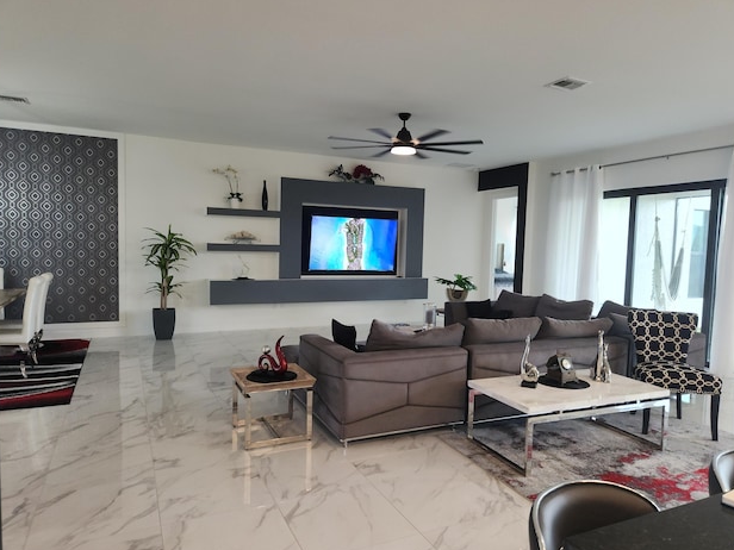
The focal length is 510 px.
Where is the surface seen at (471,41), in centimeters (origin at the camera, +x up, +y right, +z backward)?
(161, 72, -350)

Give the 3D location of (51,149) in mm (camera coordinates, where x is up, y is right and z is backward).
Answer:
(1612, -4045, -6506)

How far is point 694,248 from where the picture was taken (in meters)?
6.27

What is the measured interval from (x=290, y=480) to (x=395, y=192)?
615 centimetres

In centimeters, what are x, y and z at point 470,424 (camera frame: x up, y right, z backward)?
(-106, 73, -358)

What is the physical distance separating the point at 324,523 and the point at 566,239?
636 centimetres

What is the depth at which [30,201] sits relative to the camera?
6.44m

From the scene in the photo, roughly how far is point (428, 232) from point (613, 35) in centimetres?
583

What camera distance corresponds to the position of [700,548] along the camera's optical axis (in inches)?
42.4

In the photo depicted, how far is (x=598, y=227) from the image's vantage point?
722cm

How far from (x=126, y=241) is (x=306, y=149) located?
2.86 m

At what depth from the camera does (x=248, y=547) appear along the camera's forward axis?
7.51ft

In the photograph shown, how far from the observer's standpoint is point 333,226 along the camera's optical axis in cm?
822

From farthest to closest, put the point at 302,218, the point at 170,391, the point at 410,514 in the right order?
the point at 302,218, the point at 170,391, the point at 410,514

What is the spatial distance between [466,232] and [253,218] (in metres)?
3.96

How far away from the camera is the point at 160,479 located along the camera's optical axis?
9.59 feet

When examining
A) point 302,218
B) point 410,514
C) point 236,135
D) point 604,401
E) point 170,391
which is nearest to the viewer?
point 410,514

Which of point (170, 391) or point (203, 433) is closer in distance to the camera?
point (203, 433)

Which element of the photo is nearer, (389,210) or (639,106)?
(639,106)

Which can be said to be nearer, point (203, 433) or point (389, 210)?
point (203, 433)

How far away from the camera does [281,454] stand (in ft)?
10.9

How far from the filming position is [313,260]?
8.14 m

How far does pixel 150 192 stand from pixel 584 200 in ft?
20.3
